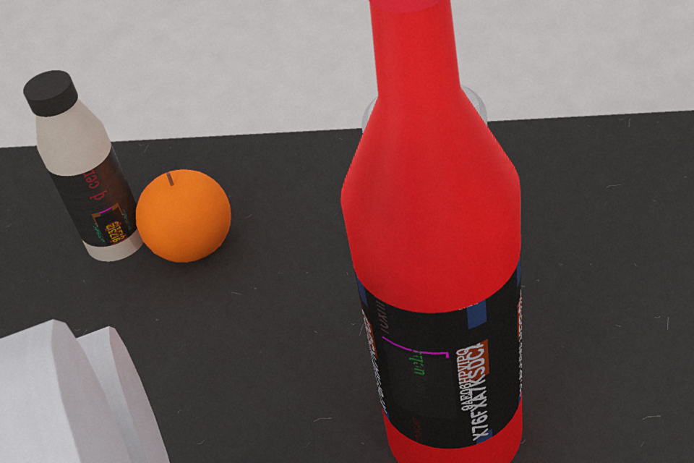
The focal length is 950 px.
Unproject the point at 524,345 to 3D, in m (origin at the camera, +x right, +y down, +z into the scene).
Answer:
(0.106, 0.068, 0.566)

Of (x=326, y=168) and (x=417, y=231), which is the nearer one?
(x=417, y=231)

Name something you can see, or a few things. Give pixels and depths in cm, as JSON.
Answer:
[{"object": "bottle", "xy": [83, 167], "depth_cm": 60.2}]

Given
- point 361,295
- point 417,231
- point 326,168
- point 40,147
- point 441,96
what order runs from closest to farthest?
point 441,96
point 417,231
point 361,295
point 40,147
point 326,168

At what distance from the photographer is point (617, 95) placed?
5.767 ft

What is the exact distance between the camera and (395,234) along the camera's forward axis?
1.233 ft

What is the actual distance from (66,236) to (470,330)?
379 mm

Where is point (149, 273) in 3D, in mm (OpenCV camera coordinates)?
(-136, 29, 650)

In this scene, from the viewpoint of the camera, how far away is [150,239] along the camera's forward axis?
24.50 inches

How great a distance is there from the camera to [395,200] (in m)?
0.370

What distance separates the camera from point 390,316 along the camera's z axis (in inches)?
16.29

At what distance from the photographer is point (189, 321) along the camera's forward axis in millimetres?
615

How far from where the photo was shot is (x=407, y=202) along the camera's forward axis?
368mm

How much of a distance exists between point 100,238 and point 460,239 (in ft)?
1.137

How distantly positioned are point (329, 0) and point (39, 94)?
1608 mm

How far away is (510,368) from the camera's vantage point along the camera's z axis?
45.4 cm

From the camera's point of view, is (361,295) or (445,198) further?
(361,295)

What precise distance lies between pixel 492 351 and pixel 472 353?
12 millimetres
